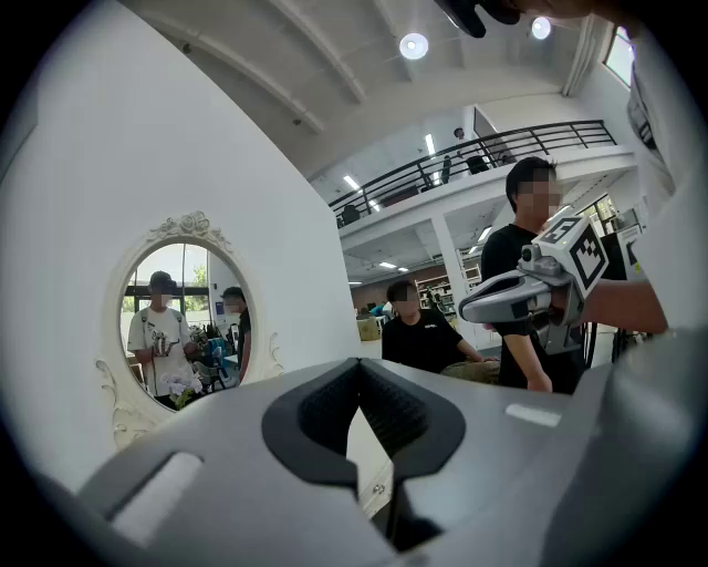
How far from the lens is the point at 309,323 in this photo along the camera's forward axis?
83.8 centimetres

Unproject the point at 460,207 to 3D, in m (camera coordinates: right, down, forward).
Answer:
(1.725, -1.198, 2.363)

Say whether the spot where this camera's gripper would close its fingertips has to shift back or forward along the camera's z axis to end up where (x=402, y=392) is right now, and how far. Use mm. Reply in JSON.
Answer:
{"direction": "back", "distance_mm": 43}

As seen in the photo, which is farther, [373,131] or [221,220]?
[373,131]

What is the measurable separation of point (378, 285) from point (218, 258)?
574.0cm

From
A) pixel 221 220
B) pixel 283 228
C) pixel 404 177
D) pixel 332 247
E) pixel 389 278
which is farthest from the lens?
pixel 389 278

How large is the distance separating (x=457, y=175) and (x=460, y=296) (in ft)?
8.368

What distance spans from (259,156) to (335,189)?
14.557ft

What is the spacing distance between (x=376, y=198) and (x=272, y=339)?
3.505 metres

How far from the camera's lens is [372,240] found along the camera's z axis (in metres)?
3.427

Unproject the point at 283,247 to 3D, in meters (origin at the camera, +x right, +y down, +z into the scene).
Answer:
(-0.367, -0.167, 0.801)

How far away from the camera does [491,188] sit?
2.069m

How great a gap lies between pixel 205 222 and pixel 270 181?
0.502m

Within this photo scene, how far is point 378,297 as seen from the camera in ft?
19.867

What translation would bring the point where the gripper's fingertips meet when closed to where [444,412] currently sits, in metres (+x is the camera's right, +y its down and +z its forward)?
(0.023, -0.007, -0.065)

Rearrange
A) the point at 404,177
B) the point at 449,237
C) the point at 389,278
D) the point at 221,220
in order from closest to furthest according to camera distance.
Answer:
the point at 221,220
the point at 449,237
the point at 404,177
the point at 389,278

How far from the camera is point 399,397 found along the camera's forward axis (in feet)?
0.221

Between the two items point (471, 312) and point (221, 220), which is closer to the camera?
point (471, 312)

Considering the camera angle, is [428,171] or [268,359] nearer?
[268,359]

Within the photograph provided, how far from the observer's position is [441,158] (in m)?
2.795

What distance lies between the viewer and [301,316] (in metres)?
0.805

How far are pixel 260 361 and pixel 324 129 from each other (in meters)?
4.903

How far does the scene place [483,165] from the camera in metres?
2.328

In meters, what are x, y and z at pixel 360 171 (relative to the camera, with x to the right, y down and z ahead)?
(0.114, -3.064, 4.195)

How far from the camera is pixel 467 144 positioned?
2.379 metres

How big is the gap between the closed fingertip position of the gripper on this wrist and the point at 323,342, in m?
0.865

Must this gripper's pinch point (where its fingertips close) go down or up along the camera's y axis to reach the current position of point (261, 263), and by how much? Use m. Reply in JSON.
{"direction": "up", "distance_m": 0.128}
